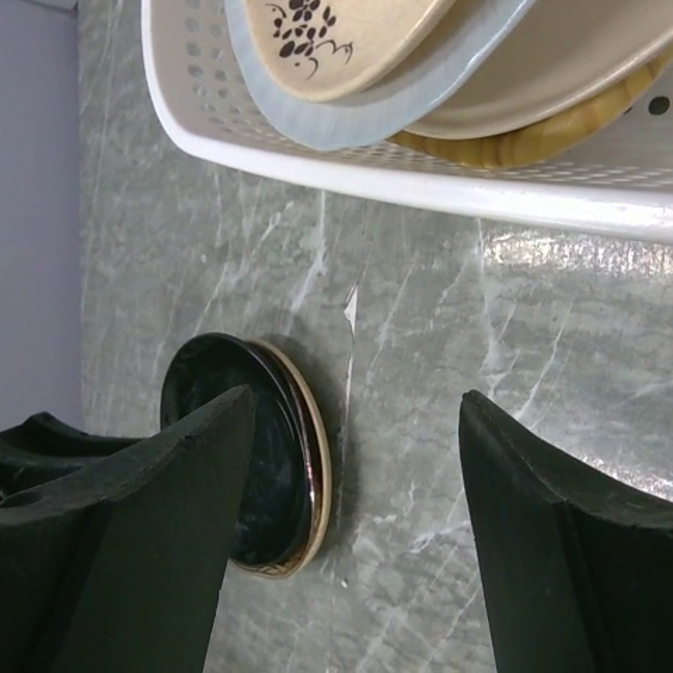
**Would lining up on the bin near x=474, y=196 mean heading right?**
Yes.

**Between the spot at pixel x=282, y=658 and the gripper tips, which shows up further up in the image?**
The gripper tips.

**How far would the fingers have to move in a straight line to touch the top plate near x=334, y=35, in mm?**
Approximately 111 millimetres.

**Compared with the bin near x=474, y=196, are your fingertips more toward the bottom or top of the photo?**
Bottom.

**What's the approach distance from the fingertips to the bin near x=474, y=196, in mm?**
About 31 millimetres.

